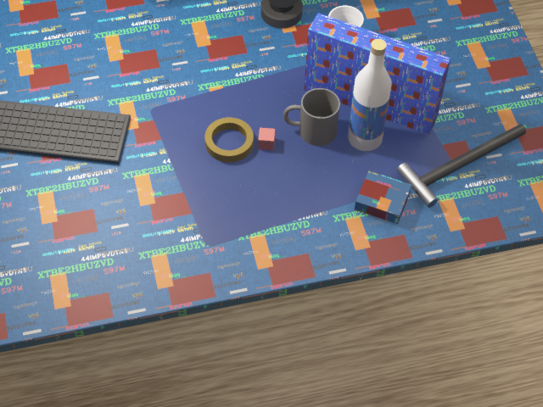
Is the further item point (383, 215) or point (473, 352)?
point (473, 352)

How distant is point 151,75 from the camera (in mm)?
2543

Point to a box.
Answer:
(383, 197)

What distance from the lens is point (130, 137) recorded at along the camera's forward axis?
2.441m

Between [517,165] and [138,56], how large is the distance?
894 millimetres

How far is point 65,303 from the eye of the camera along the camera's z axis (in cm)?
220.5

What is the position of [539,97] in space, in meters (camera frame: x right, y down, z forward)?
(0.607, -0.240, 2.528)

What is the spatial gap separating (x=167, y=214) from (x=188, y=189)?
0.248 ft

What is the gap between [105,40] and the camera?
8.529 feet

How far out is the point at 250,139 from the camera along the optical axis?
241.4cm

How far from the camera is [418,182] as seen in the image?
2.355 metres

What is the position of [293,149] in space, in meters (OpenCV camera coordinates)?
(0.049, -0.118, 2.431)

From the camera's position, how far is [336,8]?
254.0 centimetres

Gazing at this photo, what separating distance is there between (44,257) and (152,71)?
0.534 meters

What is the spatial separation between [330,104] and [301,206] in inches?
9.71

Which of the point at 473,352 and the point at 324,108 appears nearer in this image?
the point at 324,108

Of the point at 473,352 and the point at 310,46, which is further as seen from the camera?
the point at 473,352

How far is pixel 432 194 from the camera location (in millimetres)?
2340
